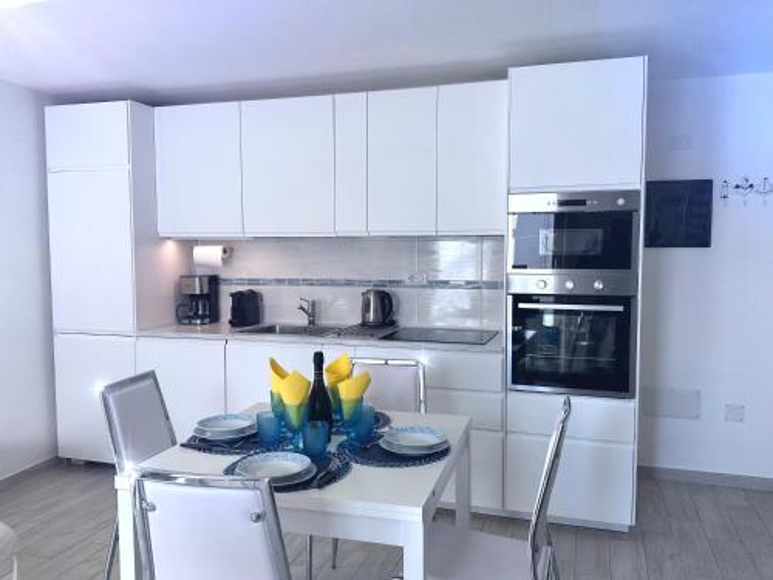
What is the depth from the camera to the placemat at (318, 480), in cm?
171.8
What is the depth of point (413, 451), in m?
1.871
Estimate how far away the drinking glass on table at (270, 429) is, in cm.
194.1
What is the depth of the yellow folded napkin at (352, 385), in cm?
201.2
